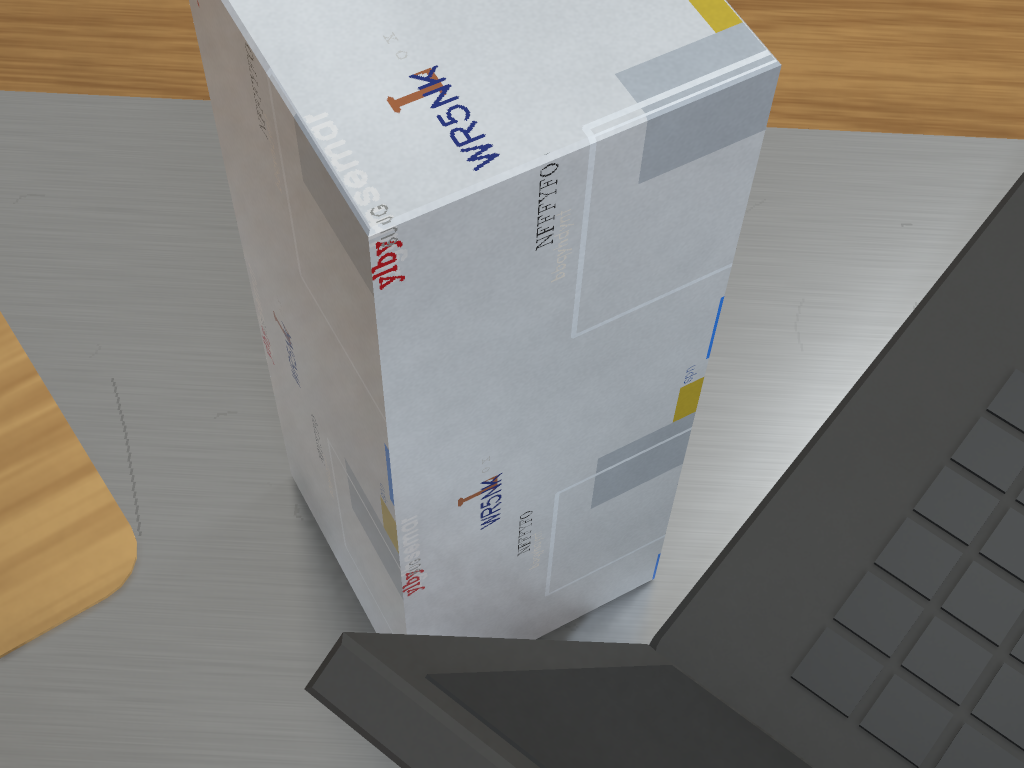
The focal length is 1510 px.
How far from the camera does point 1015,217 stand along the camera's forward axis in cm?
43.4

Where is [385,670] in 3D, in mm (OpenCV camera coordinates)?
(-14, 32, 172)

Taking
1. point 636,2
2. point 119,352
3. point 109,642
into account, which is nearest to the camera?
point 636,2

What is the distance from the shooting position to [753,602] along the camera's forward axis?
0.369m

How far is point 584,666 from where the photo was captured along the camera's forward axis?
0.876ft

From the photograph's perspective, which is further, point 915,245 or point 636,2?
point 915,245

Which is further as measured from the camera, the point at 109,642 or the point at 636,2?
the point at 109,642

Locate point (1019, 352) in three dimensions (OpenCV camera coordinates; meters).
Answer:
(0.137, -0.009, 0.409)

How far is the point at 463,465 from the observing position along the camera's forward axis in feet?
0.913

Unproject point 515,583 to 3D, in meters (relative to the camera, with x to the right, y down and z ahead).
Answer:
(0.001, 0.045, 0.338)

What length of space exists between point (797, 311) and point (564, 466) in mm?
151

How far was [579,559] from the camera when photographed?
0.347m

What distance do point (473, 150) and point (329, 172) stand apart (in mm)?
21

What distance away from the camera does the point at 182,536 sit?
0.388m

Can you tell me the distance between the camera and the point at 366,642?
0.579 ft

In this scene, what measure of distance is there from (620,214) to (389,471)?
0.065 metres

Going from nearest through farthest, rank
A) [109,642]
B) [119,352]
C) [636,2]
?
[636,2] → [109,642] → [119,352]

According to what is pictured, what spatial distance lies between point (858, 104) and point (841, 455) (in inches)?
44.59

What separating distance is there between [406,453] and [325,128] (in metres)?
0.068

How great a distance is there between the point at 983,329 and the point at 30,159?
28.0cm

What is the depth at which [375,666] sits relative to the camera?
17.2cm

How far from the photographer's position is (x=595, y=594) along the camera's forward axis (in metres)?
0.371
